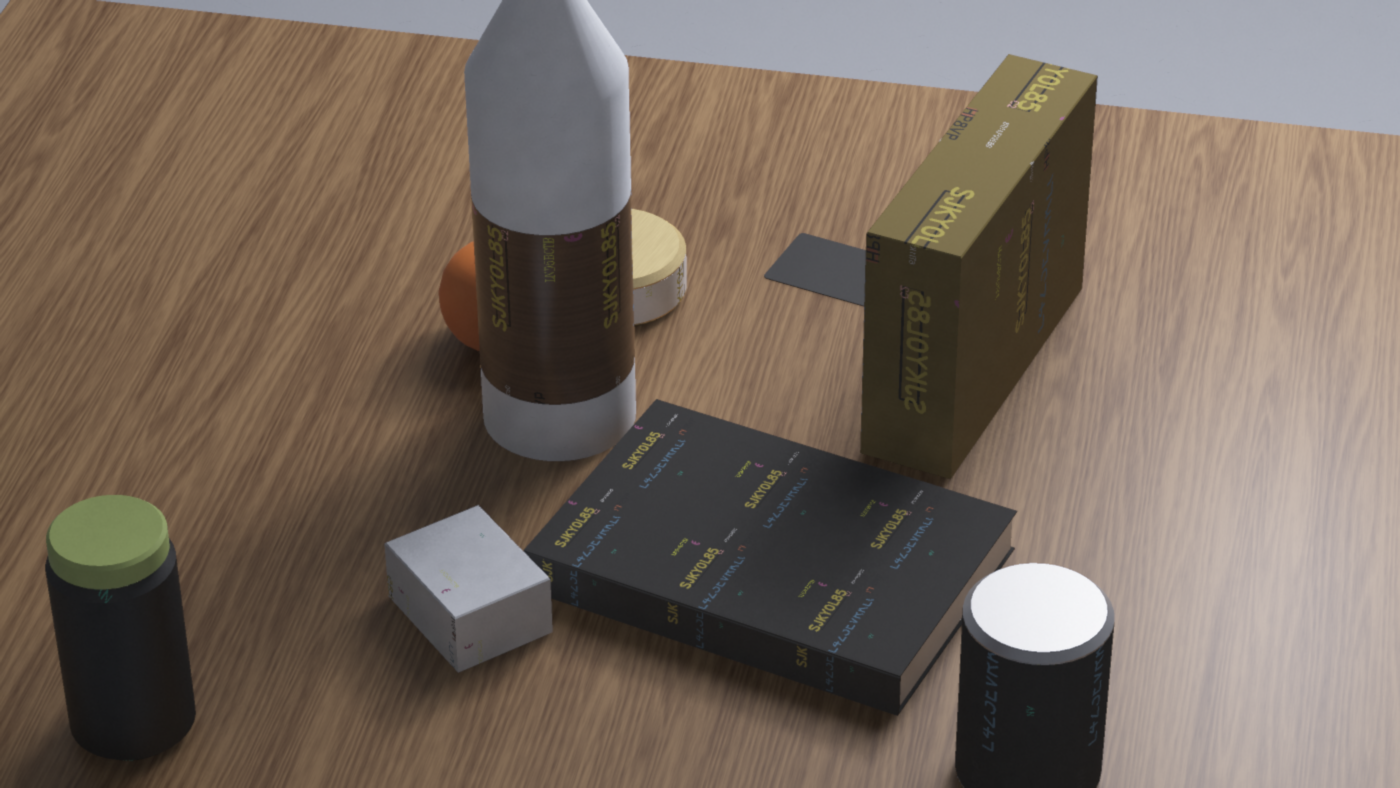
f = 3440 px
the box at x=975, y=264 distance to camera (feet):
6
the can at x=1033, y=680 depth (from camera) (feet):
5
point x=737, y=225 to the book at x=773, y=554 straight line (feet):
1
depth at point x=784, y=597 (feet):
6
